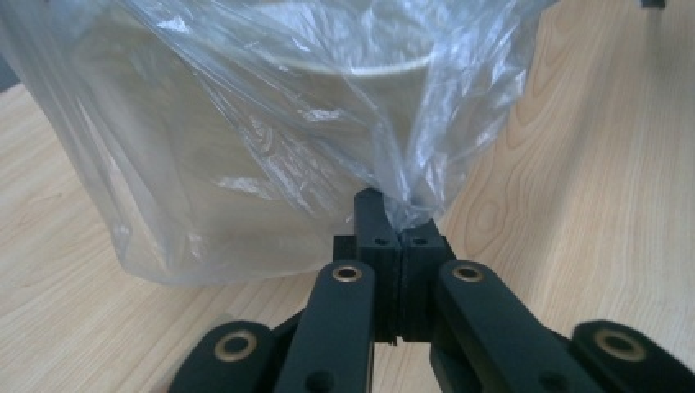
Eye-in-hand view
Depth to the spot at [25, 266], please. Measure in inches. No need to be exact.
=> Approx. 9 inches
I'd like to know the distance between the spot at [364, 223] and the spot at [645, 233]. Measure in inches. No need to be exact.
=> Approx. 8 inches
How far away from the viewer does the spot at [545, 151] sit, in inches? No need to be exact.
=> Approx. 10 inches
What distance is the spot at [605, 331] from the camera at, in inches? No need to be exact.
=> Approx. 2 inches
